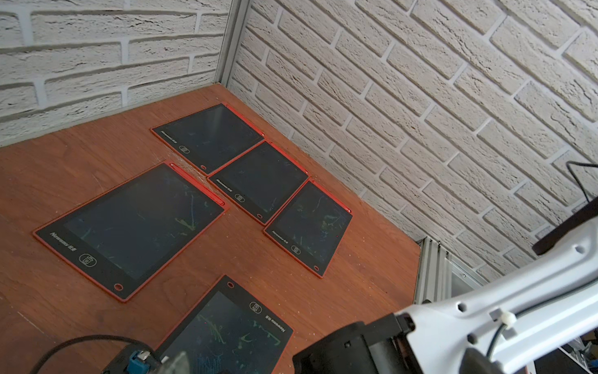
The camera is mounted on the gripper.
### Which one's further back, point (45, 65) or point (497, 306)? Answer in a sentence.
Comparing point (497, 306) and point (45, 65), the more distant object is point (45, 65).

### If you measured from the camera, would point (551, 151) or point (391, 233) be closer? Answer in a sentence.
Of the two, point (551, 151) and point (391, 233), the one nearest the camera is point (551, 151).

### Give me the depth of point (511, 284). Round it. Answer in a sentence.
Seen from the camera, point (511, 284) lies at a depth of 18 cm.

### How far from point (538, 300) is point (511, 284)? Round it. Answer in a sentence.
distance from point (511, 284) to point (538, 300) is roughly 2 cm

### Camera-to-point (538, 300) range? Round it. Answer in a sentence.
Point (538, 300) is at a depth of 18 cm.

